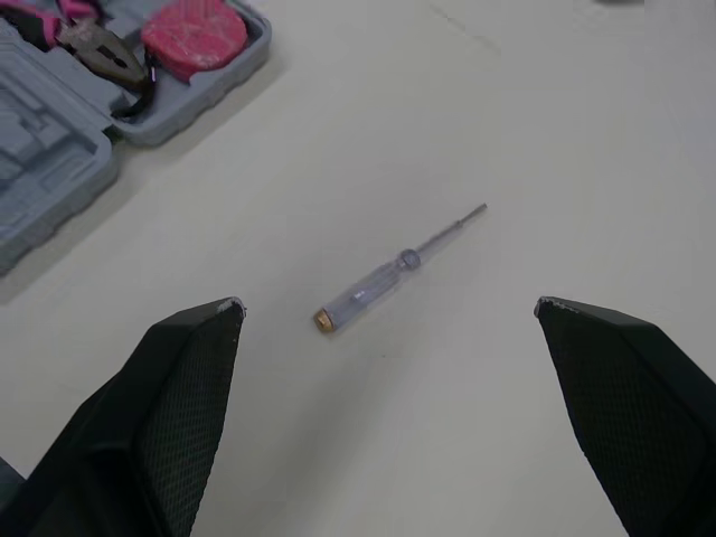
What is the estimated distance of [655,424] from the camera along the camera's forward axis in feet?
0.208

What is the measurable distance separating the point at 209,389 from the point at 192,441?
1.1 cm

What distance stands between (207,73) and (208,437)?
0.243 metres

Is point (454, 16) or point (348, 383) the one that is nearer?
point (348, 383)

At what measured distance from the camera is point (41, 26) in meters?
0.254

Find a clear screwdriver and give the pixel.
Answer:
[386,281]

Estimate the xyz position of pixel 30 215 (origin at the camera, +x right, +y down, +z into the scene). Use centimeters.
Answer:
(-16.2, -2.7, 21.3)

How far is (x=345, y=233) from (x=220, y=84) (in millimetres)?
118

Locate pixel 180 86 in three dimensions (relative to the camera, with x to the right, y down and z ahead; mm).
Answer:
(-110, -113, 266)

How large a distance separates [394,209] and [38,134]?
201 millimetres

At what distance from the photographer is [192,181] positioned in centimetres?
25.0

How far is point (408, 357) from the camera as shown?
9.18 inches

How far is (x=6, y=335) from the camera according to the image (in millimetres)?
209

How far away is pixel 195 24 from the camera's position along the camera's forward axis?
266mm

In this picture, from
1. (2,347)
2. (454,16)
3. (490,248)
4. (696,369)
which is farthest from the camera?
(454,16)

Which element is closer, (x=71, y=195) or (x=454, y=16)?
(x=71, y=195)

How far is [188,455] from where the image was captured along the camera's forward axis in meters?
0.068

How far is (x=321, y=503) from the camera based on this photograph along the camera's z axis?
0.201 metres
